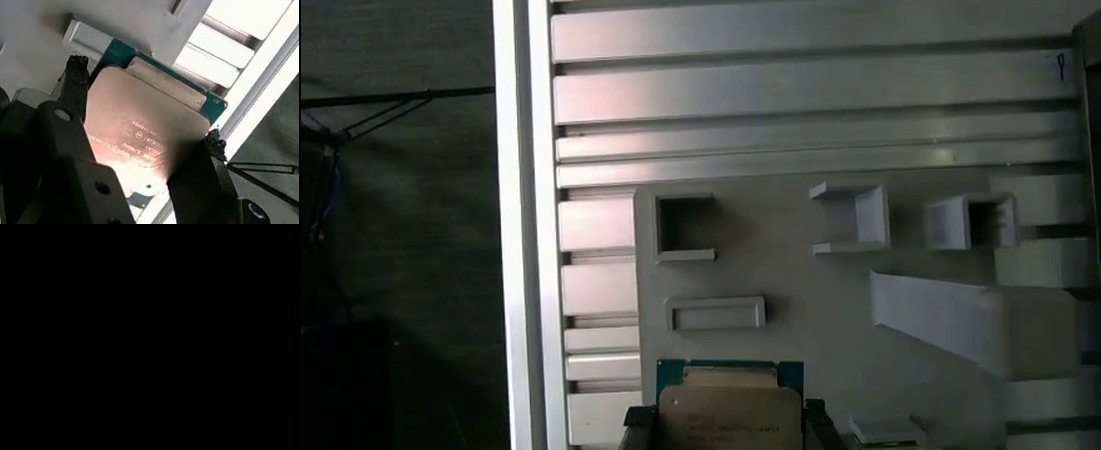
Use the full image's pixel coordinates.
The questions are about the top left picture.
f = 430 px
pixel [218, 222] vs the cpu at [145, 138] closest ... Pixel [218, 222].
pixel [142, 148] → the cpu at [145, 138] length ... 0.4 cm.
pixel [52, 24] depth from viewpoint ... 27.9 cm.
